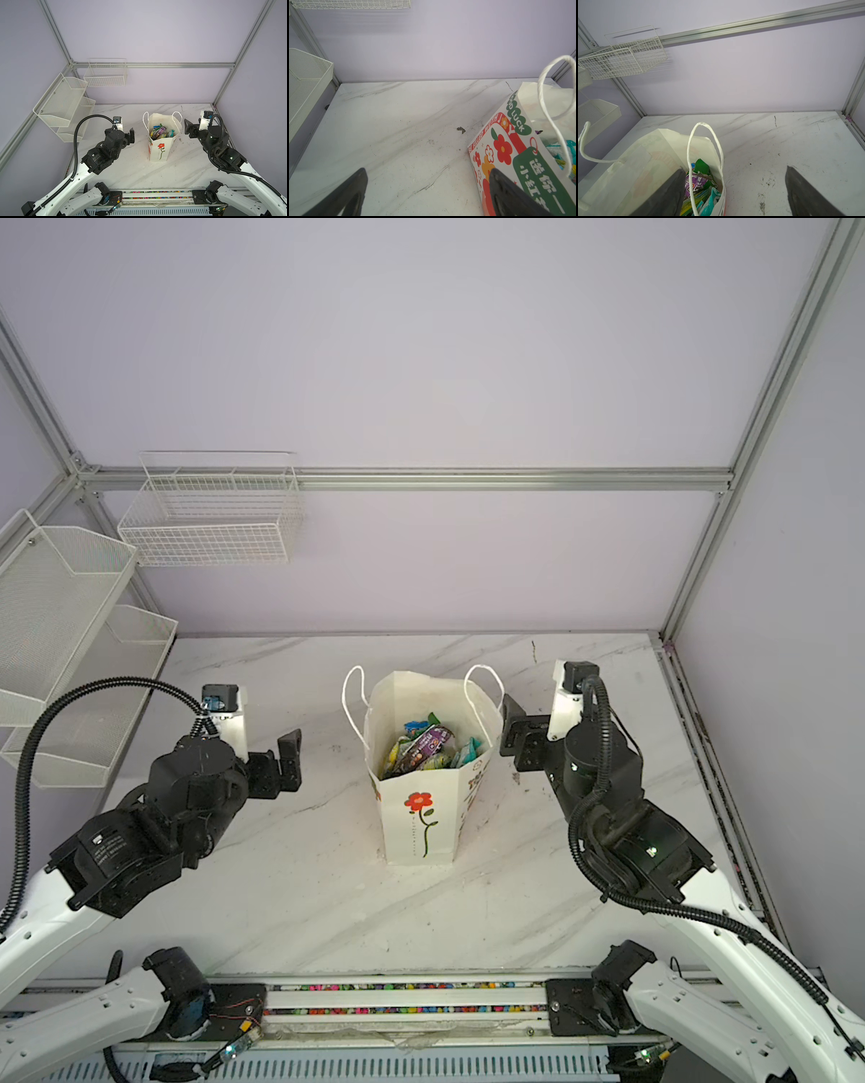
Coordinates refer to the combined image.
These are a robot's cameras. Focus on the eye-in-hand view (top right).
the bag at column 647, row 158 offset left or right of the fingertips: 19 cm left
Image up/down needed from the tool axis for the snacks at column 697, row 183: down
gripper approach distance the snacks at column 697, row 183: 12 cm
